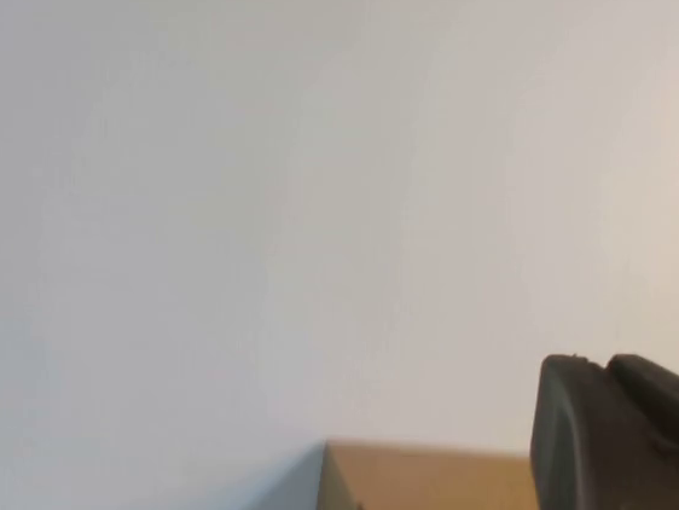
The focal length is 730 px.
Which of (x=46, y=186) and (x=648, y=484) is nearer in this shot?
(x=648, y=484)

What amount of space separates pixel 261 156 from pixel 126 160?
0.098m

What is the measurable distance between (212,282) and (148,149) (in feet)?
0.360

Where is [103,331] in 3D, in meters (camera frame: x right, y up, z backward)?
(-0.177, -0.057, -0.544)

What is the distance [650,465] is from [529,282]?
1.797ft

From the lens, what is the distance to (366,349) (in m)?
0.595

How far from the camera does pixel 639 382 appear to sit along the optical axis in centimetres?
10.3

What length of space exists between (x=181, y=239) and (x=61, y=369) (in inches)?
5.18

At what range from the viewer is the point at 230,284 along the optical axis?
0.560 m

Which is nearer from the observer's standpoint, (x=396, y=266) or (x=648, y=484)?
(x=648, y=484)

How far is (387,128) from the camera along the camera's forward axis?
567mm

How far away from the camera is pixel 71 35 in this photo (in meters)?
0.504

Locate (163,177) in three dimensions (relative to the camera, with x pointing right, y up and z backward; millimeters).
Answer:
(-129, 57, -534)

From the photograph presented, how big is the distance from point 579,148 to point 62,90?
0.400 meters

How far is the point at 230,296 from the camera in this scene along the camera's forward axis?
561 mm

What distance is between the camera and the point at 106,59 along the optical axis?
1.681ft

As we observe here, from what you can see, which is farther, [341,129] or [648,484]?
[341,129]

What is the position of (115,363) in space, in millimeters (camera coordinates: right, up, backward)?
(-170, -82, -551)

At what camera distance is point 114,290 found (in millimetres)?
540

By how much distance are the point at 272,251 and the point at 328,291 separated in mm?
56

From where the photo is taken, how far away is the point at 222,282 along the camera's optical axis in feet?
1.830
